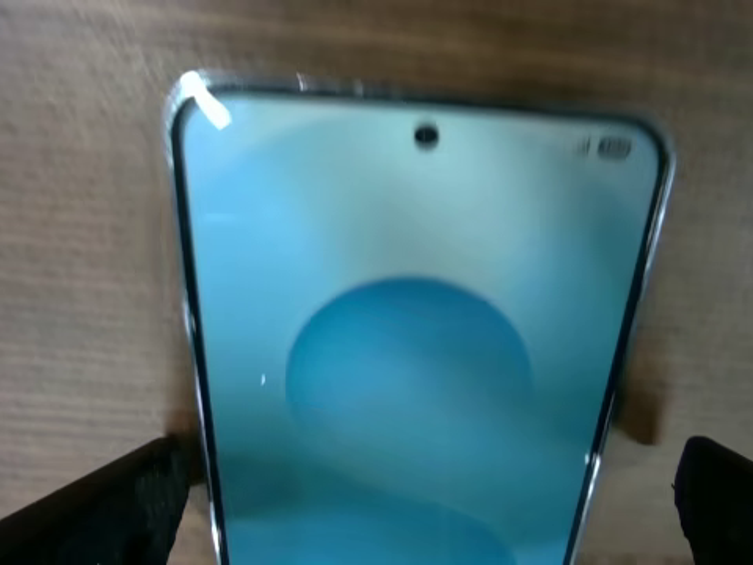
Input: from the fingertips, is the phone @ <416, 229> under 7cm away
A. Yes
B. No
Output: A
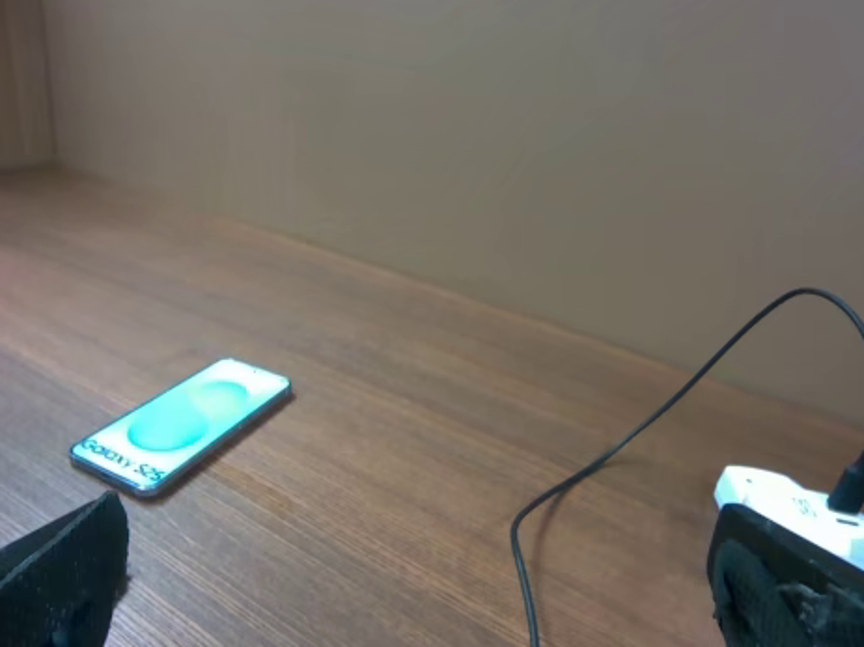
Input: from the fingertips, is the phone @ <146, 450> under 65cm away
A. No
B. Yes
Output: B
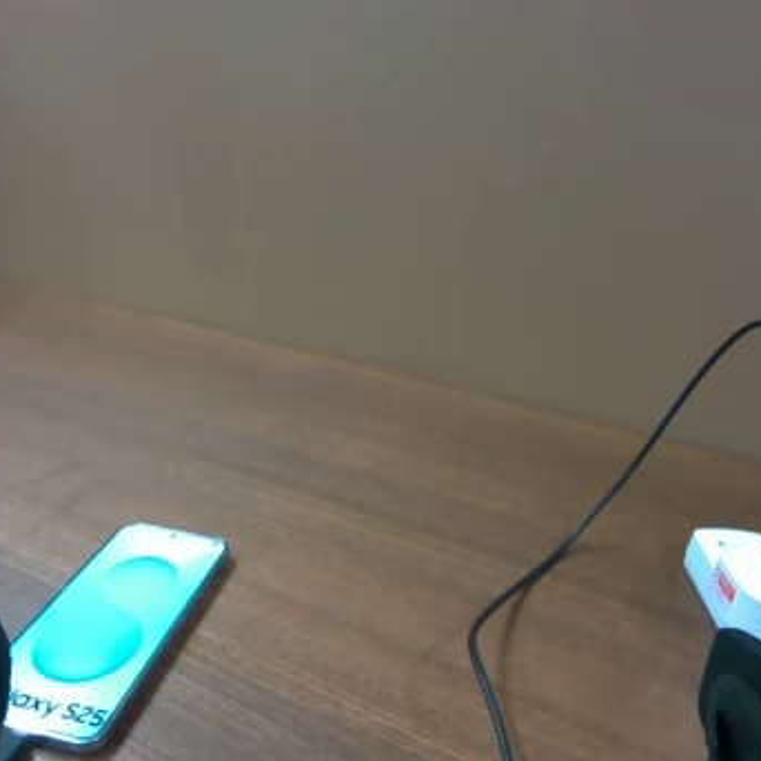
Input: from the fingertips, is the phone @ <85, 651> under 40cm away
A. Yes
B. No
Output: A
